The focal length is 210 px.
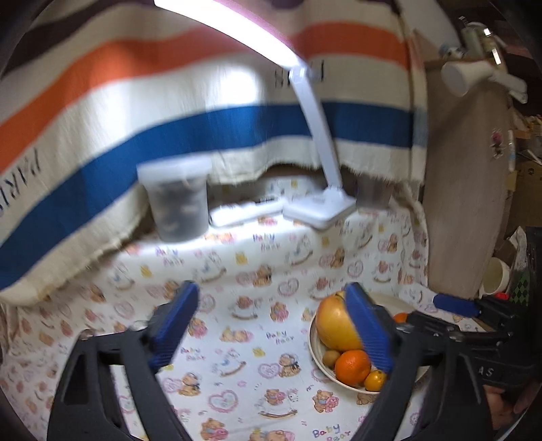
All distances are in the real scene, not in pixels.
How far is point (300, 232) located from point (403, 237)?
253 millimetres

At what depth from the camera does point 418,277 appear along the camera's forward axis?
1.273ft

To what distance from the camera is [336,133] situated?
0.284 m

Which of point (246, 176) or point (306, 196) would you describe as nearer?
point (246, 176)

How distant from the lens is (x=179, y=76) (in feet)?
0.736

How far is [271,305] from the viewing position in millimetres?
316

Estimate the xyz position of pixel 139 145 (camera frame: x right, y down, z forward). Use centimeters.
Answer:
(-17.9, -11.2, 23.0)

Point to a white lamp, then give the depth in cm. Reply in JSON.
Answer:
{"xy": [318, 207], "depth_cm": 31.7}

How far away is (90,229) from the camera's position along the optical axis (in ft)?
0.587

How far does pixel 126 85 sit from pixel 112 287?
0.896 feet

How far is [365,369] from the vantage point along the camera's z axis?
0.585 ft

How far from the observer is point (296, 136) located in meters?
0.350

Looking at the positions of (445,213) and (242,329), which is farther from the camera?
(445,213)

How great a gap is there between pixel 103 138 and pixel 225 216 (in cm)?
20.6

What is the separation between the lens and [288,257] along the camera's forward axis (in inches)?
11.95

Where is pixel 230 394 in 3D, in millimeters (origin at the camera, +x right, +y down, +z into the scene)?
(-47, 204, 189)

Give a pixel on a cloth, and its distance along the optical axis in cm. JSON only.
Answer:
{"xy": [237, 271], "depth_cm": 28.2}

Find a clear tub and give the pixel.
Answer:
(178,198)

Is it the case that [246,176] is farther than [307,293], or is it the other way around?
[307,293]

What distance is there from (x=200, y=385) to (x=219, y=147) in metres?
0.323
